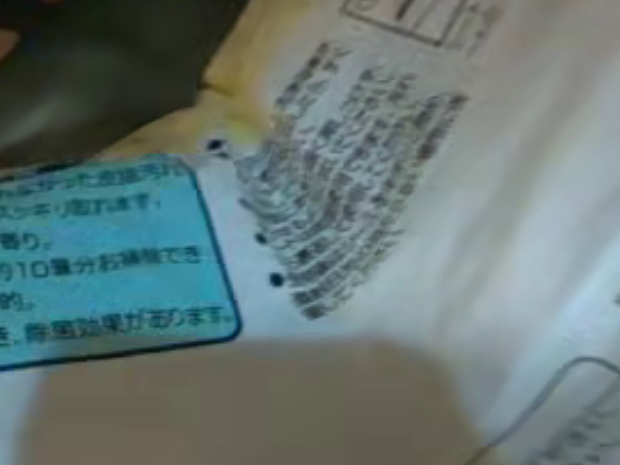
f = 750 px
The difference in camera distance, point (14, 81) minus point (10, 5), is 22mm.
The z-distance from the camera to point (1, 95) is 173mm.
The z-distance from the camera to point (21, 140) is 184mm.
The real-world distance between point (14, 81) and point (1, 95) is approximately 5mm.
Point (21, 140) and point (149, 88) are 38mm apart.
